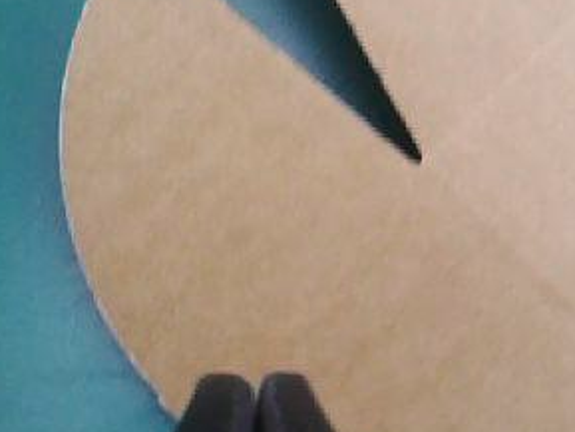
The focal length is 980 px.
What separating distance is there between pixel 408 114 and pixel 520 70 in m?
0.029

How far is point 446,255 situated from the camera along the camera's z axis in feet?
0.835

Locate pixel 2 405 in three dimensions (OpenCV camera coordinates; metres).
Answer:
(-0.081, 0.054, 0.280)

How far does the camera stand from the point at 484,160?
0.251 metres

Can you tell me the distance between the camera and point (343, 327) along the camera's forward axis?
0.860ft

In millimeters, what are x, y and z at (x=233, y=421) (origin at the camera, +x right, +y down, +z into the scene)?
(-6, 22, 104)

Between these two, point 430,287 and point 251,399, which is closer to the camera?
point 251,399

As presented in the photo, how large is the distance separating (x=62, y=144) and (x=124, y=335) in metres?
0.057

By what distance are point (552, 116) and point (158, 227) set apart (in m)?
0.109

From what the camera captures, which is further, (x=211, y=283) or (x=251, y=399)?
(x=211, y=283)

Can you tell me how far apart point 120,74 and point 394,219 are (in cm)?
8.6

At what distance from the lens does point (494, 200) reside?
25.1cm

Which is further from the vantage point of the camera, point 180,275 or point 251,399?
point 180,275

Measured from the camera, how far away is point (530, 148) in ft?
0.815

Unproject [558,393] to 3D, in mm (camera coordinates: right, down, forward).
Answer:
(67, 44, 252)

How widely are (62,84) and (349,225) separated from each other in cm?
9.9

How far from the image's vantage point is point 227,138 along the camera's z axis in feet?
0.868

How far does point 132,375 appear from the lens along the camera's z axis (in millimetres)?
281

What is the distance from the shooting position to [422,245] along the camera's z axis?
0.838ft

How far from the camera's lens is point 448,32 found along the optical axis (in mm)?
250

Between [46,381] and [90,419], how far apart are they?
1.7cm
